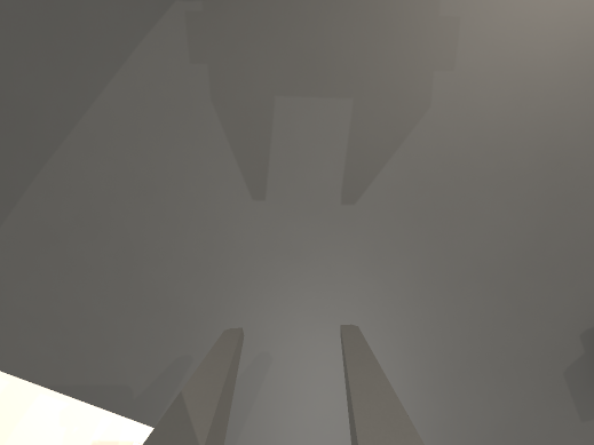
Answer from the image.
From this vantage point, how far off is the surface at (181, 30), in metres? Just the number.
0.150
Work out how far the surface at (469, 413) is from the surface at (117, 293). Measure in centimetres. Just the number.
22.9
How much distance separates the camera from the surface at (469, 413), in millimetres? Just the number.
171
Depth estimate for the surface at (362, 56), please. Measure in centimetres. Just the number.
14.1
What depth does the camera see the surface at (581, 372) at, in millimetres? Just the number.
157
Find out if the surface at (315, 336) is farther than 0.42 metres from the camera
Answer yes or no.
no
